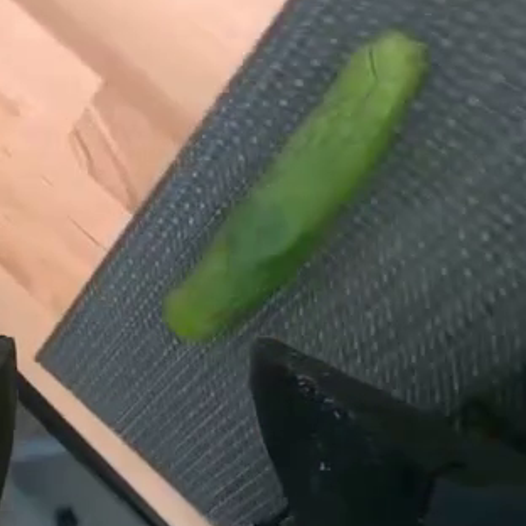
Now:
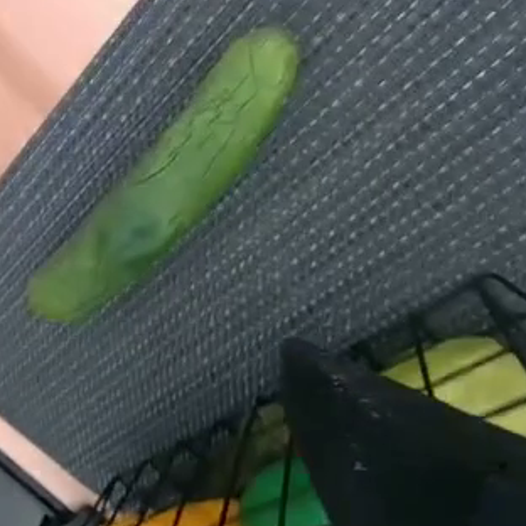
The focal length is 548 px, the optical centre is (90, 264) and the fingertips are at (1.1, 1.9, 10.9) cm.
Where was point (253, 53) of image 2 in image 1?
[373, 51]
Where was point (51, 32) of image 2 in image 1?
[186, 76]
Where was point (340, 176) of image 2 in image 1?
[488, 174]
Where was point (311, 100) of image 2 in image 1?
[446, 99]
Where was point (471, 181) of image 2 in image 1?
out of view
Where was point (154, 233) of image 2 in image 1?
[284, 233]
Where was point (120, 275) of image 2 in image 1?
[254, 288]
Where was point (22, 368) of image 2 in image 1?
[160, 397]
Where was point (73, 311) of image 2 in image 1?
[209, 332]
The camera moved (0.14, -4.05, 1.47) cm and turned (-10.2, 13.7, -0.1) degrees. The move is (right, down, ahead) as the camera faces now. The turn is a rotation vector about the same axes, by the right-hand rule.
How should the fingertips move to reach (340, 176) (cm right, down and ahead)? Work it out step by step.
Same point in image 1: (488, 174)
Lens distortion: small
With the camera's turn undone = (488, 174) rotated by (10.2, -13.7, 0.1) degrees = (326, 89)
Parallax in y = 89 - 176 = -87 px
Pixels from centre = 89 - 264 = -175 px
Depth = (focal length * move down - pixels from centre * move ahead) / parallax = (548 * (-4.05) - (-175) * 1.47) / (-87) = (-2219.4 - (-257.25)) / (-87) = -1962.15 / (-87) = 22.6 cm
Right of the camera ≈ 10.4 cm
Down from the camera ≈ -3.7 cm
Offset = (right, down, depth) - fingertips = (10.4, -3.7, 22.6) - (1.1, 1.9, 10.9) = (9.3, -5.6, 11.7) cm
Would closing now pinch that exact spot? no
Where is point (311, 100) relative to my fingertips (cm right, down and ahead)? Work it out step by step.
Same point in image 1: (446, 99)
Lens distortion: small
With the camera's turn undone = (446, 99) rotated by (10.2, -13.7, 0.1) degrees = (299, 13)
Parallax in y = 13 - 100 = -87 px
Pixels from centre = 13 - 264 = -251 px
Depth = (focal length * move down - pixels from centre * move ahead) / parallax = (548 * (-4.05) - (-251) * 1.47) / (-87) = (-2219.4 - (-368.97)) / (-87) = -1850.43 / (-87) = 21.3 cm
Right of the camera = (x - centre x) * depth / focal length = (311 - 90) * 21.3 / 548 = 8.6 cm
Down from the camera = (y - centre y) * depth / focal length = (100 - 264) * 21.3 / 548 = -6.4 cm
Offset = (right, down, depth) - fingertips = (8.6, -6.4, 21.3) - (1.1, 1.9, 10.9) = (7.5, -8.3, 10.4) cm
Would closing now pinch that exact spot? no
